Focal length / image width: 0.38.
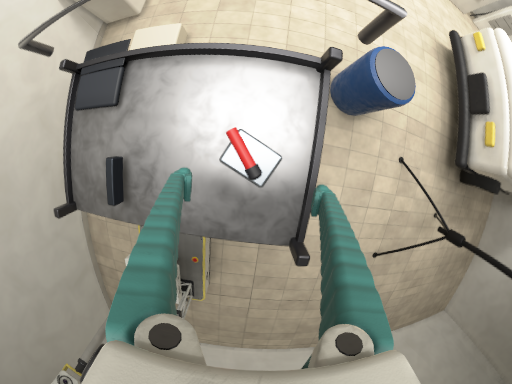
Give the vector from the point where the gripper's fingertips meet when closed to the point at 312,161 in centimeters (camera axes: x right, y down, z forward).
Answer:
(14.2, -7.1, 15.1)

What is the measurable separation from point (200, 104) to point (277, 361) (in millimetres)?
2702

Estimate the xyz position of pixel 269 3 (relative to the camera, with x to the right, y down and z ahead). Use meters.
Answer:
(0.112, -1.562, 1.064)

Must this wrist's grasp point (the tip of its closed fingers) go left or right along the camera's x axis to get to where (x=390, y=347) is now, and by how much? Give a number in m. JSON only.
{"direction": "right", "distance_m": 0.051}

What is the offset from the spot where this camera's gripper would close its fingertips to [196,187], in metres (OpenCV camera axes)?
(-0.149, -0.008, 0.184)

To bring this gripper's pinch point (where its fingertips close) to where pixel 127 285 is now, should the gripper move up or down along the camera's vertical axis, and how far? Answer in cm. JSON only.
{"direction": "down", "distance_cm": 3.9}

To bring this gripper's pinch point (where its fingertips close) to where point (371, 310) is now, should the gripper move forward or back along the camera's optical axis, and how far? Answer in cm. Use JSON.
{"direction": "back", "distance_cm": 24.5}

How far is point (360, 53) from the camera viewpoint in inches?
46.31

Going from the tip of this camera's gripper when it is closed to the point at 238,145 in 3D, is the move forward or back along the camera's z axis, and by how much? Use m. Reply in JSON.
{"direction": "forward", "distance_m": 0.087}

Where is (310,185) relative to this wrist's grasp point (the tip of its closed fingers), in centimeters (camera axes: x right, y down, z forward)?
(13.9, -1.3, 16.1)

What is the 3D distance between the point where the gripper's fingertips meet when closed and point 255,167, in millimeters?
107

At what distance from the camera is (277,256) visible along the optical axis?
5.186ft

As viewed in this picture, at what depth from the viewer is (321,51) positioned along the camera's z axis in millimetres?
1185

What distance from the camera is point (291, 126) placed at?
0.456 meters

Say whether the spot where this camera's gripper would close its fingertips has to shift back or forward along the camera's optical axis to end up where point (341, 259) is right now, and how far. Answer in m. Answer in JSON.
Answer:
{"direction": "back", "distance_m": 0.204}

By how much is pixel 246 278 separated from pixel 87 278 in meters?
1.777

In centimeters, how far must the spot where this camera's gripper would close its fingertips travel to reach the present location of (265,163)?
14.0

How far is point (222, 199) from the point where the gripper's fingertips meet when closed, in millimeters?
211

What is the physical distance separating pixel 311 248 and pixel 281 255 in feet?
0.871

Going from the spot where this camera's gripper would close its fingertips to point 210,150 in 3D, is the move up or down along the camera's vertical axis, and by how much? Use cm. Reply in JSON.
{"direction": "up", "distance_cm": 10.0}
